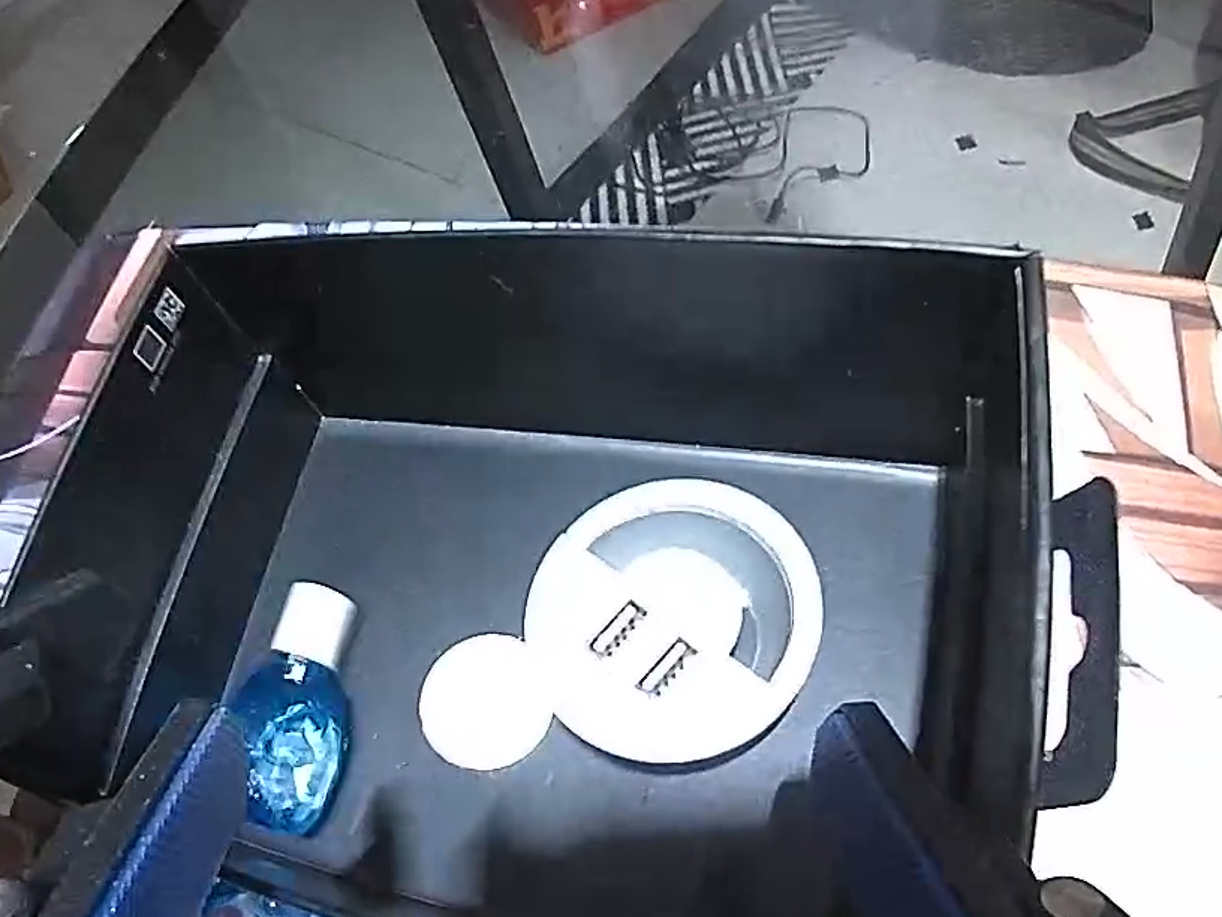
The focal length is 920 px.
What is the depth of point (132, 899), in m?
0.077
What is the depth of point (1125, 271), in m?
0.201
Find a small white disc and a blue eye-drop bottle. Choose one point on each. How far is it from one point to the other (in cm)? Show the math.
Small white disc: at (488, 700), depth ≈ 19.0 cm
Blue eye-drop bottle: at (297, 737), depth ≈ 18.8 cm
Offset in the image plane ≈ 4.2 cm
Depth offset = 19.0 − 18.8 = 0.2 cm
Distance = √(offset in the image plane² + depth offset²) = √(4.2² + 0.2²) = 4.2 cm
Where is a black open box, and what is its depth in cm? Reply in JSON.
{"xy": [608, 315], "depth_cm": 17.4}
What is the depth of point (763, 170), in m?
0.264
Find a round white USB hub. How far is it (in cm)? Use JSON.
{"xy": [691, 630], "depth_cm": 17.1}
